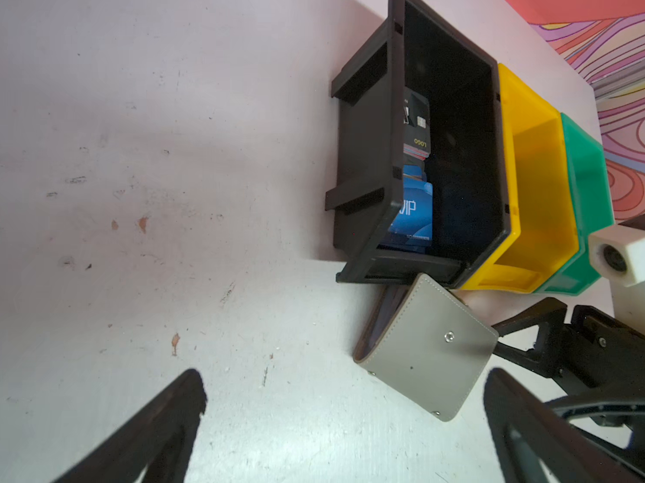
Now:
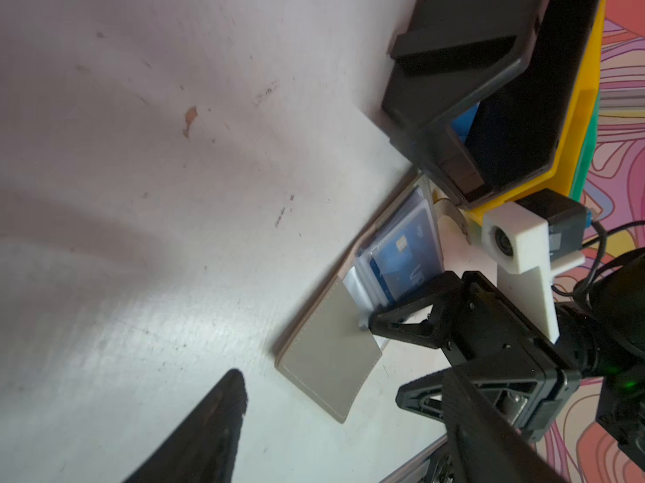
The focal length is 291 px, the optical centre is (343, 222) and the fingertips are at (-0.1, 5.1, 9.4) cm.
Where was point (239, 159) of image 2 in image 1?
[219, 350]
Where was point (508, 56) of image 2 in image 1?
[384, 200]
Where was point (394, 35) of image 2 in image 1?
[324, 192]
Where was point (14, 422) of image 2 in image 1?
out of view
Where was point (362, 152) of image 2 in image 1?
[328, 288]
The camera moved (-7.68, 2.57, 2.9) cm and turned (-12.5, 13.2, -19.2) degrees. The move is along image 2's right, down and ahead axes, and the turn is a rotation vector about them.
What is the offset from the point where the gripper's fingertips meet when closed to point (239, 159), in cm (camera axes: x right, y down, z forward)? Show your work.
Same point in image 1: (219, 350)
Lens distortion: small
Without the rotation = (219, 350) rotated by (12.5, -13.2, 19.2) degrees = (111, 231)
Shift in x = 111 - 239 = -128 px
Pixels from centre = 111 - 343 = -232 px
Depth = (focal length * move right - pixels from centre * move ahead) / shift = (291 * (-7.68) - (-232) * 2.9) / (-128) = (-2234.88 - (-672.8)) / (-128) = -1562.08 / (-128) = 12.2 cm
Right of the camera: about -4.3 cm
Down from the camera: about -2.5 cm
Offset = (right, down, depth) - fingertips = (-4.3, -2.5, 12.2) - (-0.1, 5.1, 9.4) = (-4.2, -7.6, 2.8) cm
Between the fingers? no
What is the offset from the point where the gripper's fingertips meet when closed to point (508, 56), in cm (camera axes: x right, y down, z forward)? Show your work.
Same point in image 1: (384, 200)
Lens distortion: small
Without the rotation = (384, 200) rotated by (12.5, -13.2, 19.2) degrees = (334, 140)
Shift in x = 334 - 508 = -174 px
Pixels from centre = 334 - 343 = -9 px
Depth = (focal length * move right - pixels from centre * move ahead) / shift = (291 * (-7.68) - (-9) * 2.9) / (-174) = (-2234.88 - (-26.1)) / (-174) = -2208.78 / (-174) = 12.7 cm
Right of the camera: about 7.3 cm
Down from the camera: about -6.8 cm
Offset = (right, down, depth) - fingertips = (7.3, -6.8, 12.7) - (-0.1, 5.1, 9.4) = (7.4, -11.9, 3.3) cm
Between the fingers? no
